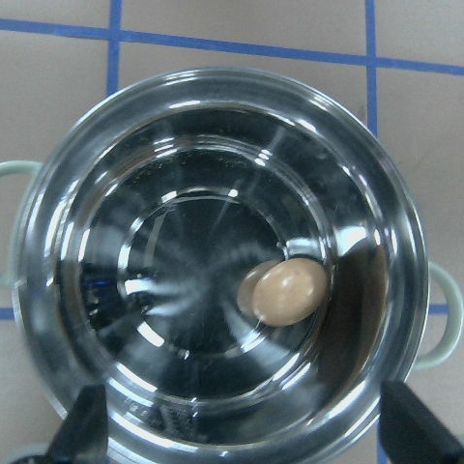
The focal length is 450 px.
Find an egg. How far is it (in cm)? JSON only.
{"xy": [289, 292], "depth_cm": 31.5}
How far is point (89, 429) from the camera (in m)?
0.12
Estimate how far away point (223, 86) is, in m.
0.27
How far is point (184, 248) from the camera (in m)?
0.34
